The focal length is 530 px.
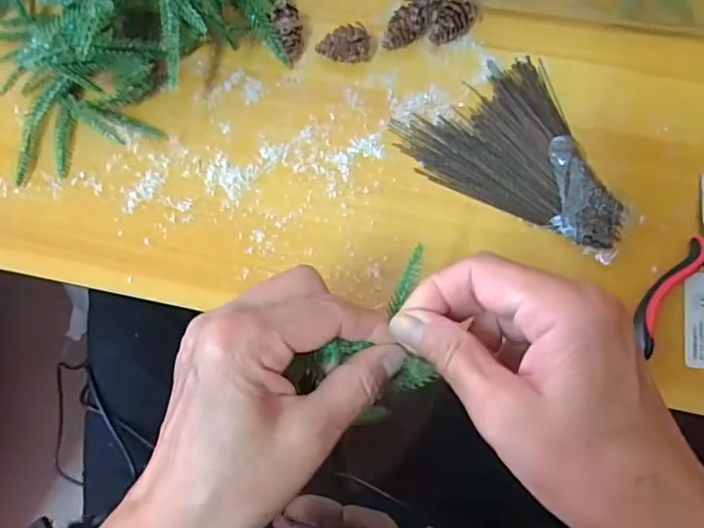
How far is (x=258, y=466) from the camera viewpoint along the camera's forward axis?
18.8 cm

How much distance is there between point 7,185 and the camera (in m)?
0.362

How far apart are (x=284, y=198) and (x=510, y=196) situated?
0.147 metres

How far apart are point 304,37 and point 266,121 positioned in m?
0.067

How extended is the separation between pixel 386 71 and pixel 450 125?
5.9cm

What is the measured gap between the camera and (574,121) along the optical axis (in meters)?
0.358

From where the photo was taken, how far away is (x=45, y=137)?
0.364 m

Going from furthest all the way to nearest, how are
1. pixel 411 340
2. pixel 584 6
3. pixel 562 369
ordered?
pixel 584 6, pixel 411 340, pixel 562 369

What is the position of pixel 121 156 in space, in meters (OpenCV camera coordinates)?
(-0.159, -0.074, 0.365)

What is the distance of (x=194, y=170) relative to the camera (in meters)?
0.361

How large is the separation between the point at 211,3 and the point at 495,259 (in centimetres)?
24.8

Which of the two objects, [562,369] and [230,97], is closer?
[562,369]

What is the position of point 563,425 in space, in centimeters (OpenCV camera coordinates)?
(6.9, 5.3, 17.6)

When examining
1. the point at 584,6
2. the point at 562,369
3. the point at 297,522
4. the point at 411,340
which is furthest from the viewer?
the point at 584,6

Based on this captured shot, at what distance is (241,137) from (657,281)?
283mm

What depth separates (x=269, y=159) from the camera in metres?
0.361

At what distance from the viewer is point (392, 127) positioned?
36.3 centimetres

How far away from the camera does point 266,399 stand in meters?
0.198

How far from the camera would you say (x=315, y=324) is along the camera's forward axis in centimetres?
21.0

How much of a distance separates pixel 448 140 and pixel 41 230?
0.280 meters

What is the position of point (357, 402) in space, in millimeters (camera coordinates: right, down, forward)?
(2, 55, 212)

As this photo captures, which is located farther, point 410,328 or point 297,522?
point 297,522

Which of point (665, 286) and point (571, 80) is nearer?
point (665, 286)
